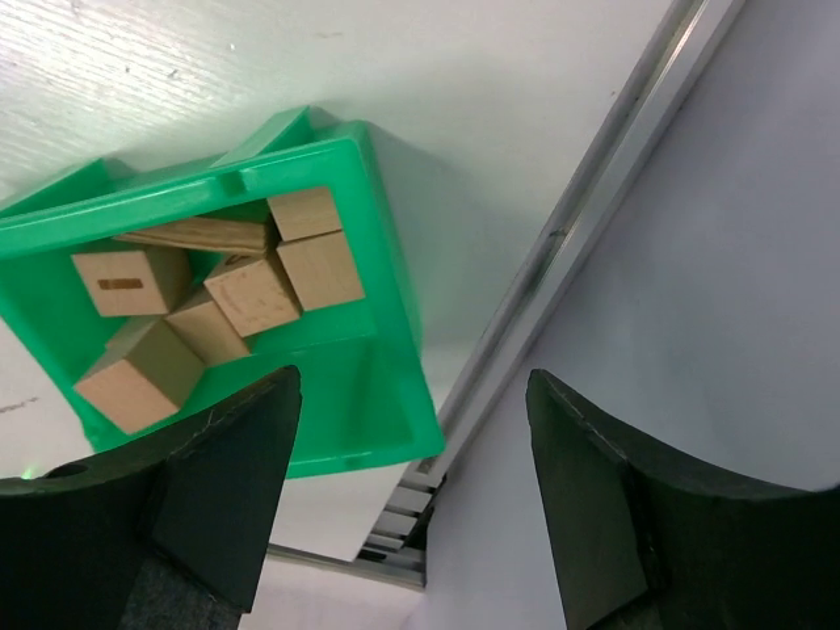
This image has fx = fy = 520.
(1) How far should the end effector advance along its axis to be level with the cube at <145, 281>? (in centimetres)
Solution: 6.0
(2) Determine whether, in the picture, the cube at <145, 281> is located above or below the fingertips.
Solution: above
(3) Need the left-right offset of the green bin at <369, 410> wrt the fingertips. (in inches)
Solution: left by 0.8
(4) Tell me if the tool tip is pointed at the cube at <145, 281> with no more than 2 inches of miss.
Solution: nope
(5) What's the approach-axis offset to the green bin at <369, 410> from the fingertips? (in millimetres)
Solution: 24
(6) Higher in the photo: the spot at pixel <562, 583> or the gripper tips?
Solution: the gripper tips
